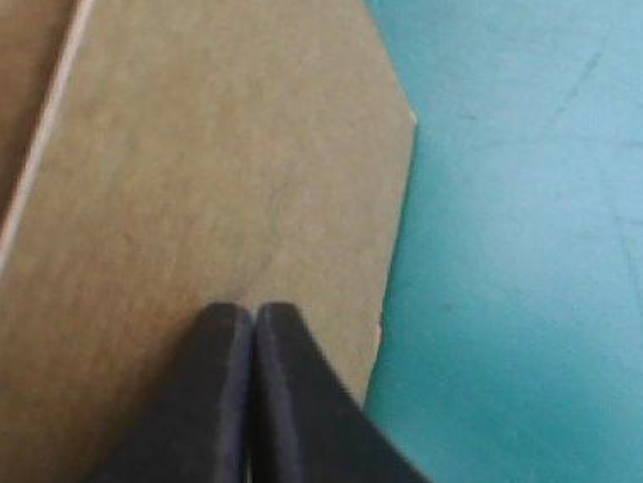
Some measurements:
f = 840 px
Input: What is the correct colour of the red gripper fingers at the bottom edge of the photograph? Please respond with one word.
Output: Black
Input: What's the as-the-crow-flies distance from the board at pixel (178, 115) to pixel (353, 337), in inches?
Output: Best guess: 4.9 inches.
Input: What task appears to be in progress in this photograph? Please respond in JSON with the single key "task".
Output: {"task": "positioning the gripper close to a brown board-like object"}
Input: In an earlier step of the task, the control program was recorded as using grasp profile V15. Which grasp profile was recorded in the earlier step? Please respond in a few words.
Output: Grasp profile V15
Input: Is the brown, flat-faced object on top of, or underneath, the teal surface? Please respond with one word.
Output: On
